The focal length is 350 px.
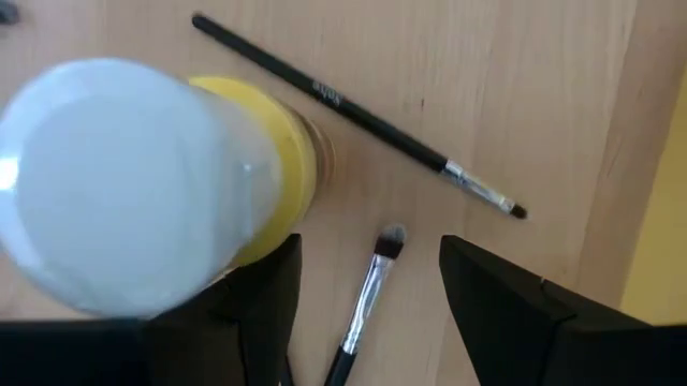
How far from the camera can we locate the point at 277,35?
0.413ft

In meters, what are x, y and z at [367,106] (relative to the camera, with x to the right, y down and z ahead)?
(0.009, -0.031, 0.129)

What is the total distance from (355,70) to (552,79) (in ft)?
0.23

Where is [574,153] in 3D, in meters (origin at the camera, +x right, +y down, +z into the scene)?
(0.086, -0.014, 0.128)

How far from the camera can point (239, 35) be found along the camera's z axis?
0.13m

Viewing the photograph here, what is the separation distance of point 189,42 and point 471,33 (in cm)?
10.2

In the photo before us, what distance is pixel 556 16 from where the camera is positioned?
12.1cm

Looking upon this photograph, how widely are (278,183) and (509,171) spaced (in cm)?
10.1

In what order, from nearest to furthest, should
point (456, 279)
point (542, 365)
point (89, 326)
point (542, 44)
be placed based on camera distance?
point (89, 326), point (542, 365), point (456, 279), point (542, 44)

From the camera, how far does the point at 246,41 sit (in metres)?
0.12

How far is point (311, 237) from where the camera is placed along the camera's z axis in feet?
0.45

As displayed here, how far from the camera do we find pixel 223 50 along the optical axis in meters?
0.13

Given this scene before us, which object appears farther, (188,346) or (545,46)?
(545,46)

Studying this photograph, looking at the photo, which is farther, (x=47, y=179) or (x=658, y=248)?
(x=658, y=248)

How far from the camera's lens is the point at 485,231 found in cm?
13.4

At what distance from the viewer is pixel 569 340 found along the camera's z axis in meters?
0.06

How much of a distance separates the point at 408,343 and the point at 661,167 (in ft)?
0.38
